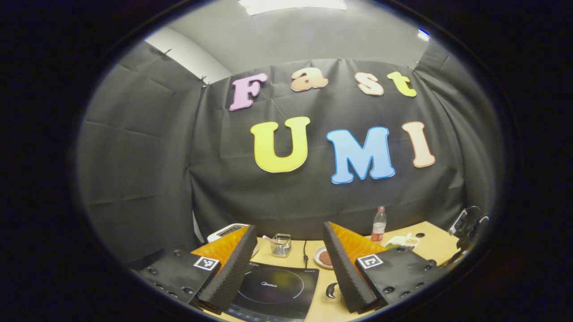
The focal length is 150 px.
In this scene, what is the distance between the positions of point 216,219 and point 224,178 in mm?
334

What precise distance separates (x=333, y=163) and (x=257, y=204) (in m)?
0.484

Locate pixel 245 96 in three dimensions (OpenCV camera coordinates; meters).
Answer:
(-0.298, -0.547, 0.907)

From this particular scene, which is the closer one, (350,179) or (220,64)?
(350,179)

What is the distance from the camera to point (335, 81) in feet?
2.554

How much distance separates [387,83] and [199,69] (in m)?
2.293

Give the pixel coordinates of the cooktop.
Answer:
(273, 288)

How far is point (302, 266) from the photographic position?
1.479ft

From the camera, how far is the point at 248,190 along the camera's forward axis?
0.778 m

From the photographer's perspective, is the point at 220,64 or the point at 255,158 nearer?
the point at 255,158

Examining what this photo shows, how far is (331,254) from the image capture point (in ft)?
0.328

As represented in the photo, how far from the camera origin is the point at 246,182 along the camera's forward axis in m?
0.783

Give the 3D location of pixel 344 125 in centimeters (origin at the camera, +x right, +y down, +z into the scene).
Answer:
(31.5, -23.2, 71.5)

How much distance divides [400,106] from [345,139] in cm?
52.0

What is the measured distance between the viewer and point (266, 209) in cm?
75.9

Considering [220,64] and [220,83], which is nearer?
[220,83]

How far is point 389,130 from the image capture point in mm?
647

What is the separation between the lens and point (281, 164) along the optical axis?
749 mm
